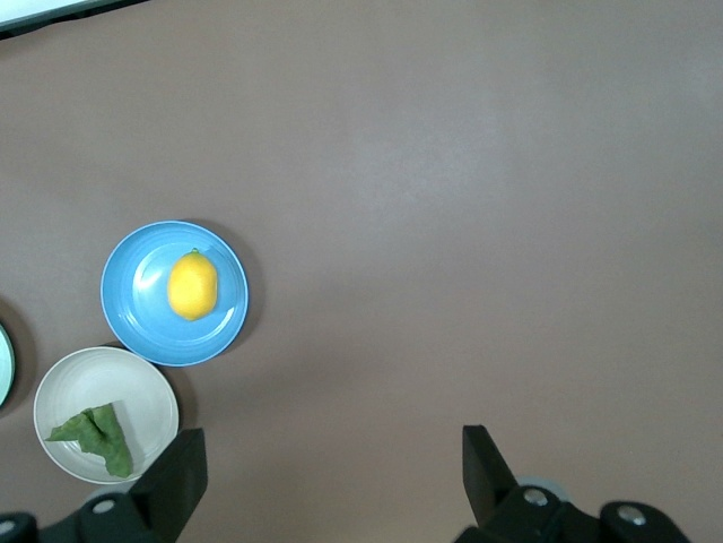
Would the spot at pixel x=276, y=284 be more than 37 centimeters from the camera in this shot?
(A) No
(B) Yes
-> (B) Yes
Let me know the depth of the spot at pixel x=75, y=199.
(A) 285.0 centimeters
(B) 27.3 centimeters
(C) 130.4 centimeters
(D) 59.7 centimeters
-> (D) 59.7 centimeters
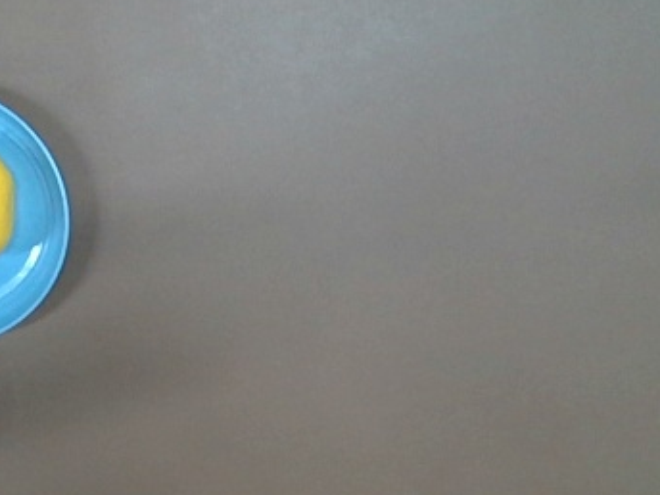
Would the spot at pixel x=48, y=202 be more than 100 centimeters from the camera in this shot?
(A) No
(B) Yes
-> (A) No
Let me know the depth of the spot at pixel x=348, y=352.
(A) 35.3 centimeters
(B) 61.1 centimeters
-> (B) 61.1 centimeters
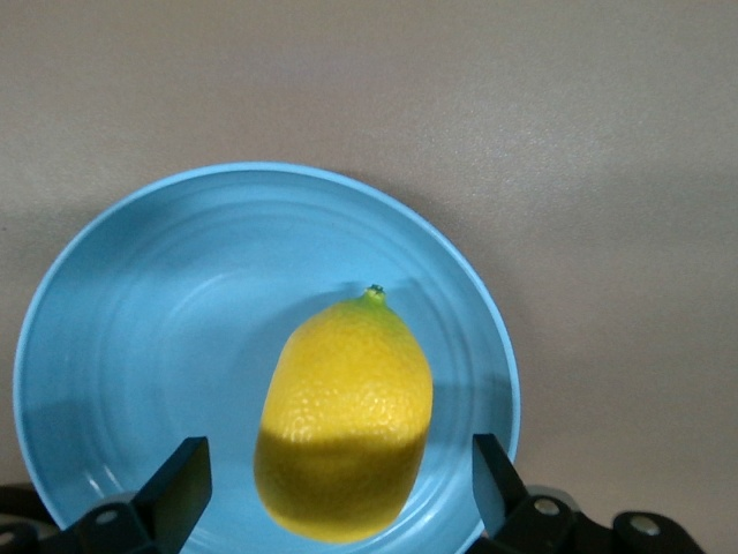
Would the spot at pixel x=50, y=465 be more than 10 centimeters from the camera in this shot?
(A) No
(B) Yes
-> (B) Yes
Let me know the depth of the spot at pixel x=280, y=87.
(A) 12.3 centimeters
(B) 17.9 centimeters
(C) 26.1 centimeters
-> (B) 17.9 centimeters
